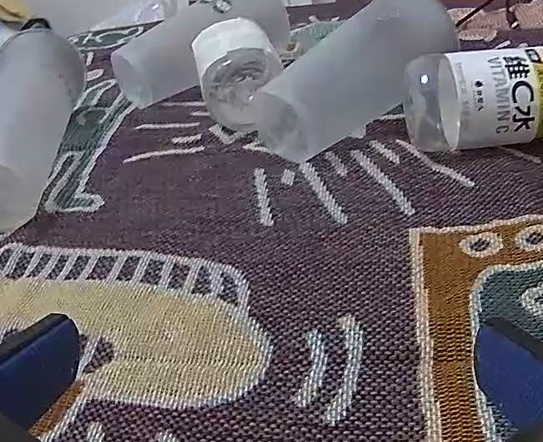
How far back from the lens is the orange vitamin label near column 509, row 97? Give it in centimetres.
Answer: 34.6 centimetres
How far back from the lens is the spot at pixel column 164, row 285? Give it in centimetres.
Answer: 31.9 centimetres
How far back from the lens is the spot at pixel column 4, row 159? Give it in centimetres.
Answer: 36.1 centimetres
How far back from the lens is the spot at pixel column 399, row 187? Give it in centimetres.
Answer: 36.0 centimetres
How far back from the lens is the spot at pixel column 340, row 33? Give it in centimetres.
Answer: 41.8 centimetres
